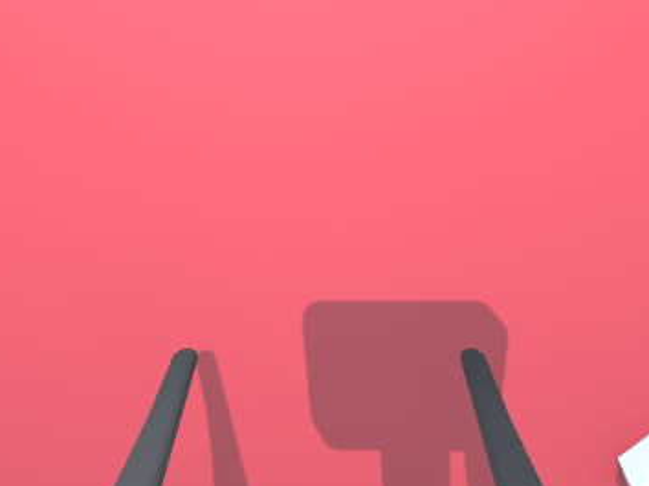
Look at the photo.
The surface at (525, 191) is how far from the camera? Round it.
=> roughly 4 inches
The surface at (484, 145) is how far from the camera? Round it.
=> roughly 4 inches
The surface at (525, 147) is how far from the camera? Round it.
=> roughly 4 inches
